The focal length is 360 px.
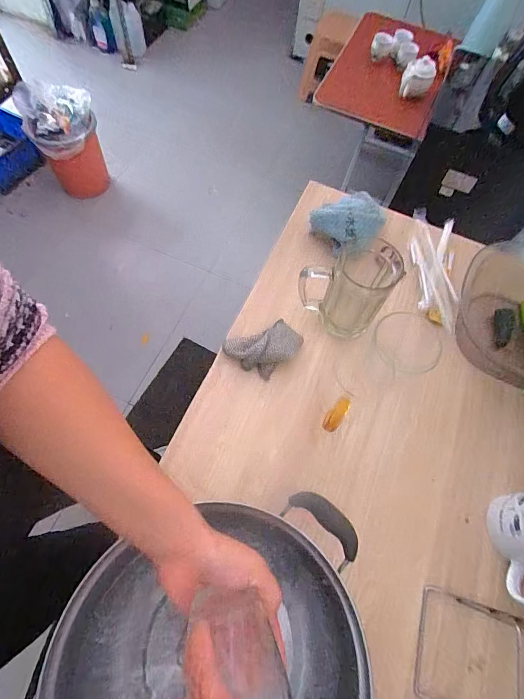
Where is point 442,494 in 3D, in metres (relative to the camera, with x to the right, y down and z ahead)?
(0.227, 0.182, 0.455)

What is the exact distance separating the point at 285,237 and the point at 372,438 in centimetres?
34.1

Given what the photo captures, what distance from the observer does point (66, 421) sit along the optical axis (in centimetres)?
27.0

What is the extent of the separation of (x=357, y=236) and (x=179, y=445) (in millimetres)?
407

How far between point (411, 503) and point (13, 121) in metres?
1.988

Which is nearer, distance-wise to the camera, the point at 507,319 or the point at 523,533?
the point at 523,533

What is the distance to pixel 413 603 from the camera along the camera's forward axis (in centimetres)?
40.0

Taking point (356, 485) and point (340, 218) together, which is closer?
point (356, 485)

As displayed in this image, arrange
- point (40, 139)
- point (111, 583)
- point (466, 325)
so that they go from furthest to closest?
point (40, 139), point (466, 325), point (111, 583)

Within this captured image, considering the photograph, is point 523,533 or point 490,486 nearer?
point 523,533

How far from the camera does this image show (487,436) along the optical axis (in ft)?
1.586

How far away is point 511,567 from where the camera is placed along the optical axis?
40.8 centimetres

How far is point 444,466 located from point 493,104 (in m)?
0.876

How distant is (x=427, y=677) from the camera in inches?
14.64

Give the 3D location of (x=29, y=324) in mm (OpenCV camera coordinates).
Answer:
(-154, -16, 240)

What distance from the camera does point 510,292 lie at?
575 mm

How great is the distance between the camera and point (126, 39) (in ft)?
5.808

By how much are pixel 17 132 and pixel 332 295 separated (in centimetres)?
178.7

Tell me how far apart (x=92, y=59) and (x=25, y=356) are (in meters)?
2.358

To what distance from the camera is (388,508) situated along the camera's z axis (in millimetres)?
444

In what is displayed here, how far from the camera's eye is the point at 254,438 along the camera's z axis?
467mm

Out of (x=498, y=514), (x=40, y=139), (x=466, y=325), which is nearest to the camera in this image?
(x=498, y=514)

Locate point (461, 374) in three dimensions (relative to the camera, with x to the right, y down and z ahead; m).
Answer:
(0.281, 0.036, 0.510)
